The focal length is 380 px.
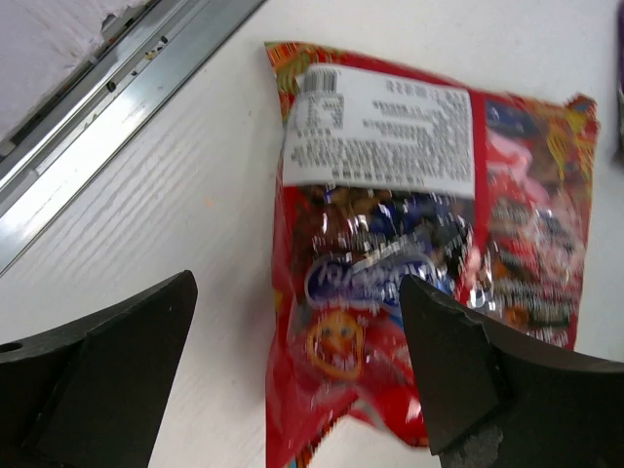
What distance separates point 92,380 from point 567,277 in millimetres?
235

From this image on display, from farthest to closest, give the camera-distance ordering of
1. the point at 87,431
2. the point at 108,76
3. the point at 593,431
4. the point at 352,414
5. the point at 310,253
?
the point at 352,414 > the point at 108,76 > the point at 310,253 > the point at 87,431 > the point at 593,431

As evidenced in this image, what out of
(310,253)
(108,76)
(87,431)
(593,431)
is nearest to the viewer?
(593,431)

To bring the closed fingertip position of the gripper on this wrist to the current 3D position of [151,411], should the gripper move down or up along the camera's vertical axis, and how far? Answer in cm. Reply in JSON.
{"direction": "down", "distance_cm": 3.4}

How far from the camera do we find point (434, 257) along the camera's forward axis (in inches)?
7.38

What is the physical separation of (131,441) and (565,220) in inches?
9.15

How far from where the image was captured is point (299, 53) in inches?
7.61

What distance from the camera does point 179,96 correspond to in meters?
0.212

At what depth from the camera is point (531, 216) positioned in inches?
8.02

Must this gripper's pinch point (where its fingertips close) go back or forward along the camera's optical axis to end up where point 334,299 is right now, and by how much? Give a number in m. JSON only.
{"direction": "forward", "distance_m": 0.035}

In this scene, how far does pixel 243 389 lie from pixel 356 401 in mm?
70

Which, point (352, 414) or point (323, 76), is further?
point (352, 414)

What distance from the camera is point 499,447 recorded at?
0.075 meters

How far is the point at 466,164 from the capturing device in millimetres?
191

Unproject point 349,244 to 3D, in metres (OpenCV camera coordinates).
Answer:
(0.018, 0.002, 0.181)

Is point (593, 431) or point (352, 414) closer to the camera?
point (593, 431)

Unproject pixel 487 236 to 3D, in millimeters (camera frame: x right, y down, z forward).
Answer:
(89, -2, 193)

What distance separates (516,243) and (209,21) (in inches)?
8.23

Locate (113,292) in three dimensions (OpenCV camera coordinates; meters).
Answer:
(-0.109, 0.029, 0.208)

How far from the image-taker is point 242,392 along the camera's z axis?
0.227 metres

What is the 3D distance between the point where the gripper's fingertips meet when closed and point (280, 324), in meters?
0.051

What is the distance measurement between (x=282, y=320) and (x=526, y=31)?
0.257 metres

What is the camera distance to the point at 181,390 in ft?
0.718

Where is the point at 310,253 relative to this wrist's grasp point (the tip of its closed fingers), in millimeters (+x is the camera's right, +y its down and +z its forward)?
(5, -10, 31)

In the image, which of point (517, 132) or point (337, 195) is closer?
point (337, 195)

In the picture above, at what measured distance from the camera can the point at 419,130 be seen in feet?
0.616

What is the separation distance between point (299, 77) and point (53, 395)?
0.173m
